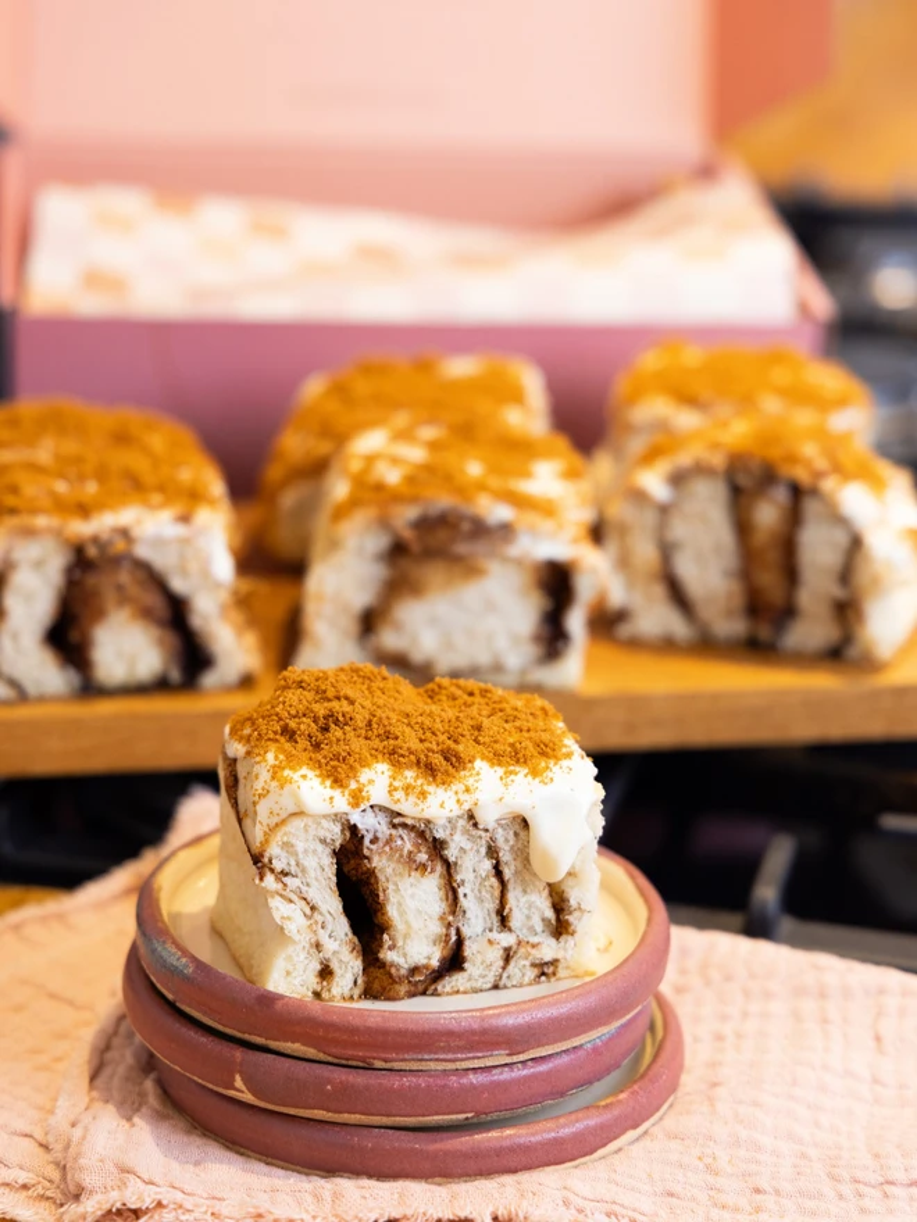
<question>Does point (324, 745) appear closer to the camera than point (706, 982) in this picture?</question>
<answer>Yes.</answer>
<question>What's the depth of the bun with white frosting at (403, 838) in this frame?</question>
<answer>Approximately 55.6 centimetres.</answer>
<question>I want to know how far the brown rimmed plate at (405, 1021) is from the camera.</question>
<answer>Approximately 53.5 centimetres.</answer>
<question>what is distance of point (443, 888) to the camera</question>
<answer>Approximately 56.2 centimetres.</answer>
<question>Compute the norm of the vector from the brown rimmed plate at (405, 1021) to the bun with white frosting at (403, 838).</question>
<answer>Approximately 4.6 centimetres.</answer>
<question>Could you check if point (385, 975) is closer to the camera than 39 centimetres?</question>
<answer>No.</answer>
<question>How far is point (385, 975) located from point (443, 888)?</question>
<answer>Approximately 2.6 centimetres.</answer>
<question>Estimate the distance that separates point (324, 745) and point (706, 982).</question>
<answer>Approximately 15.1 centimetres.</answer>
